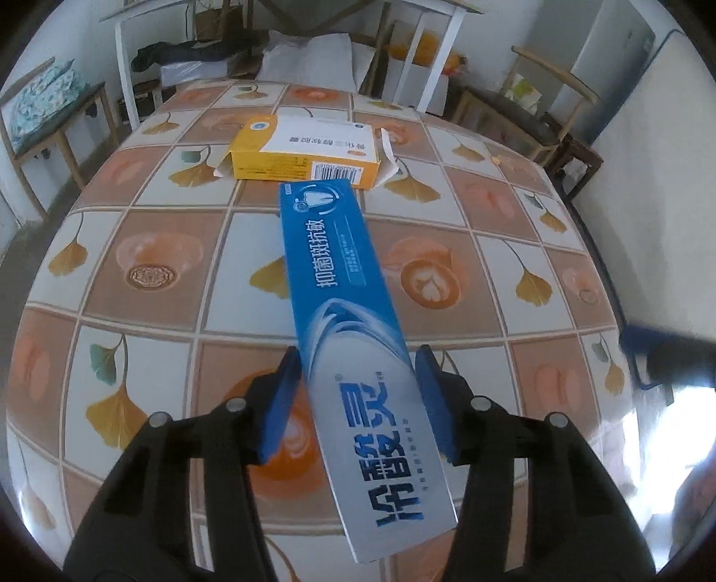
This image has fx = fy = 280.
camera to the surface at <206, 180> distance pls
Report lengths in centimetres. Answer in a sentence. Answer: From the viewpoint of this photo, the surface at <206, 180> is 19.2 centimetres away.
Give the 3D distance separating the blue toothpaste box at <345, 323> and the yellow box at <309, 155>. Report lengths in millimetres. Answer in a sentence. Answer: The blue toothpaste box at <345, 323> and the yellow box at <309, 155> sit about 134 millimetres from each other.
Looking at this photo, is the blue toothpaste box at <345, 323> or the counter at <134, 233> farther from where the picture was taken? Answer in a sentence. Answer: For the blue toothpaste box at <345, 323> versus the counter at <134, 233>, the deeper object is the counter.
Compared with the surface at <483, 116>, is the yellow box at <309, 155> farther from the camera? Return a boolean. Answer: False
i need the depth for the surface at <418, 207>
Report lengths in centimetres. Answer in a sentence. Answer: In this image, the depth of the surface at <418, 207> is roughly 22.1 centimetres.
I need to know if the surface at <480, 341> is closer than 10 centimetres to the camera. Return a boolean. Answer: False
